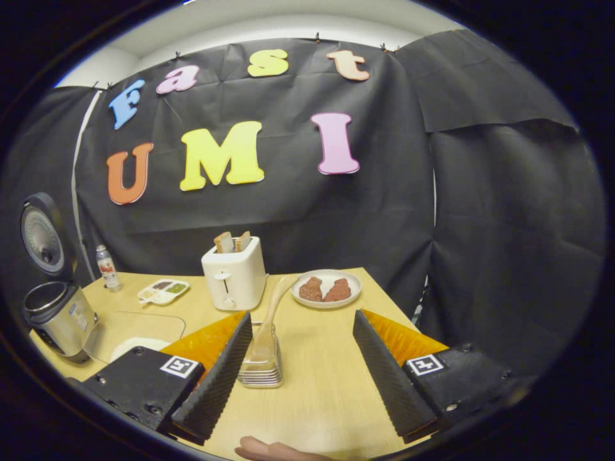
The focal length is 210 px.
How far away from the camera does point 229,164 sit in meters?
0.748

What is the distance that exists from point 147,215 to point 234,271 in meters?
0.622

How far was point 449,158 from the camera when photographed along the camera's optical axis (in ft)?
2.213

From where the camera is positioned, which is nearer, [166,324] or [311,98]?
[166,324]

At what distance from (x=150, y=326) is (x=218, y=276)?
252mm

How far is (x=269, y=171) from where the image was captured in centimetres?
77.1

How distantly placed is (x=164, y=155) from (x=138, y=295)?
0.652m

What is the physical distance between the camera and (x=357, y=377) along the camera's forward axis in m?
0.245

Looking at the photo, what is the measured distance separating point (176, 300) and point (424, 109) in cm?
132.5

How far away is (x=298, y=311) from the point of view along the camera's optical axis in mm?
467

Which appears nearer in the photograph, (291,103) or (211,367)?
(211,367)

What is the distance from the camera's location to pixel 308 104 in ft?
2.411

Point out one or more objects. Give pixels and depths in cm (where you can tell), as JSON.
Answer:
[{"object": "plate", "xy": [328, 296], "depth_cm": 51.3}, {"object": "spoon", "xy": [271, 314], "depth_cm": 29.7}, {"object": "holder", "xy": [263, 361], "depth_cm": 22.5}, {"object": "cooker", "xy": [58, 314]}, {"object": "bottle", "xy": [107, 267]}, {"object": "small divided dish", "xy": [163, 291], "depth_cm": 51.9}]

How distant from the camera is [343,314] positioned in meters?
0.443

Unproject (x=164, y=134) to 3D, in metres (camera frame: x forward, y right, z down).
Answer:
(0.662, -0.631, -0.499)

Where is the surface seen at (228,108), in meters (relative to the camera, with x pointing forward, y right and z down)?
(0.697, -0.330, -0.600)

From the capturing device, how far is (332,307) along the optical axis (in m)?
0.471
